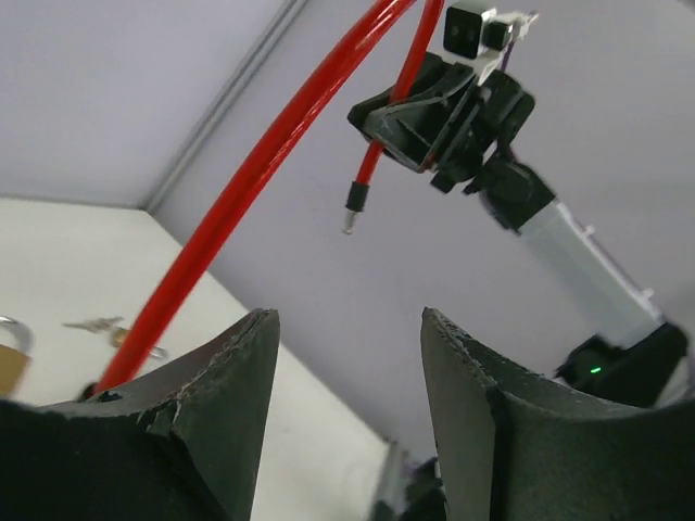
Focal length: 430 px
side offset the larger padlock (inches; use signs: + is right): -13
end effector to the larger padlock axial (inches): 4
